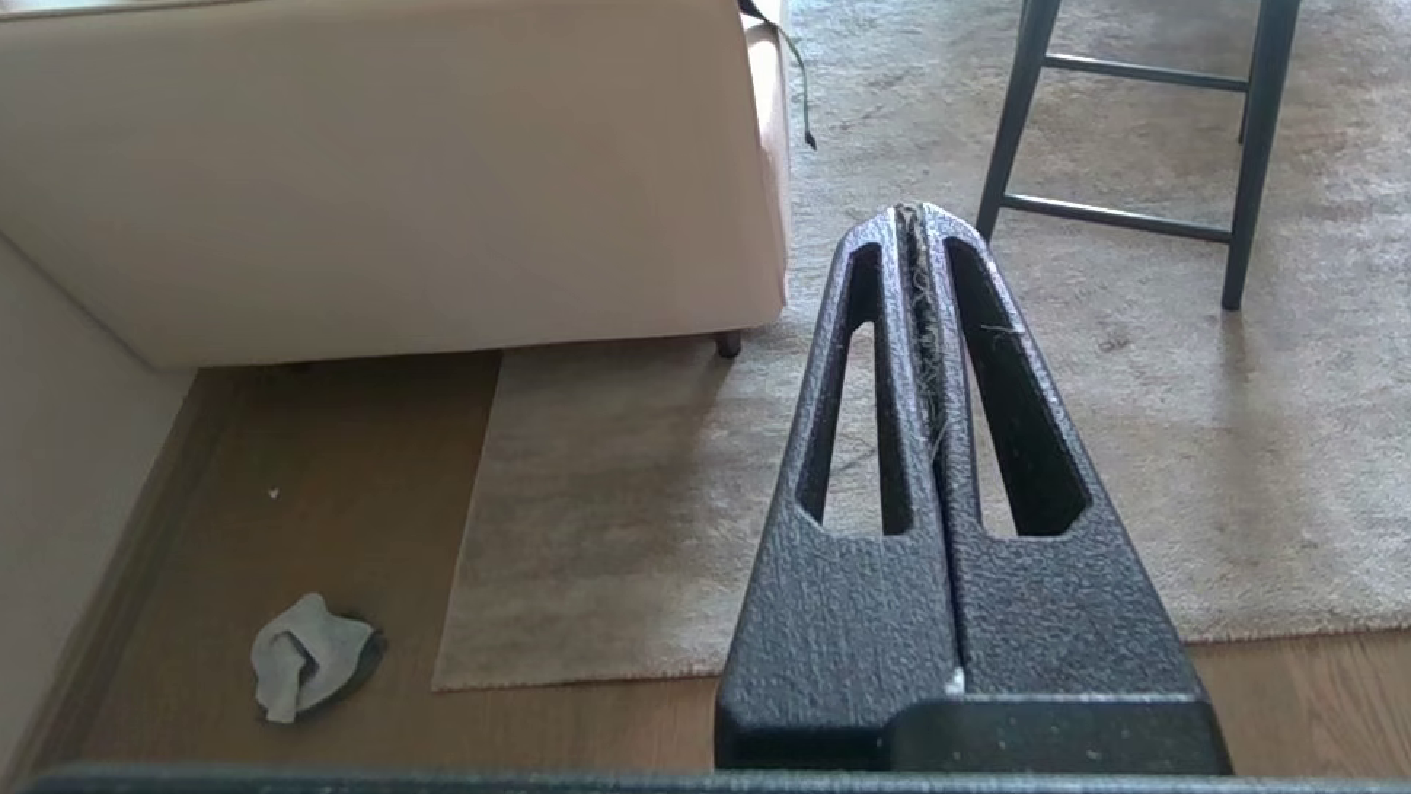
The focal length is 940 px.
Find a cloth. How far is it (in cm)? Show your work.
Position in the image: (307, 656)
Endpoints: (277, 616), (339, 697)
Apparent span = √((339 - 277)² + (697 - 616)²) = 102 px
True span ≈ 11.8 cm
Distance = focal length · true span / apparent span = 940 · 11.8 / 102 = 108.7 cm
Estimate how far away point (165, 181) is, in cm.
96.6
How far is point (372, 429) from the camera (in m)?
1.32
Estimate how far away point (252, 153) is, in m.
0.94
